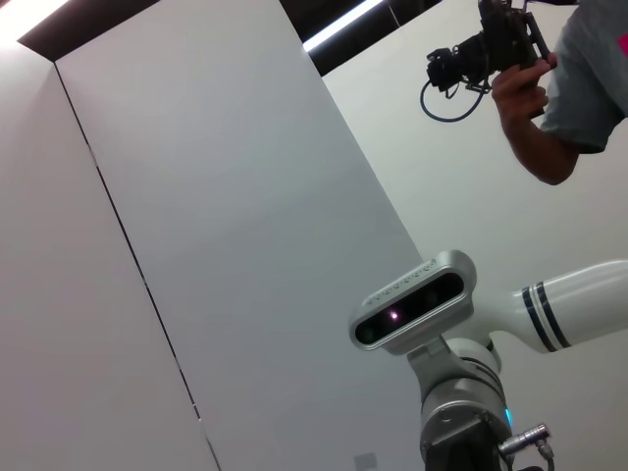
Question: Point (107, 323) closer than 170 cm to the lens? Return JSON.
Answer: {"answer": true}

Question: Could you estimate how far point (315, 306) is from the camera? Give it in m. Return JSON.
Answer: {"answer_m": 0.900}

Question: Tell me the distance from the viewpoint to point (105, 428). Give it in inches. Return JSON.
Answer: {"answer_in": 29.8}

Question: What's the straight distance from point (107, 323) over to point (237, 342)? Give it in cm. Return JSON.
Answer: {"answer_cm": 19.3}

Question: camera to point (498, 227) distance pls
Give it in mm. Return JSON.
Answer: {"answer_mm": 1891}

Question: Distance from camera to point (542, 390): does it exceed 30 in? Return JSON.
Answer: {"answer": true}

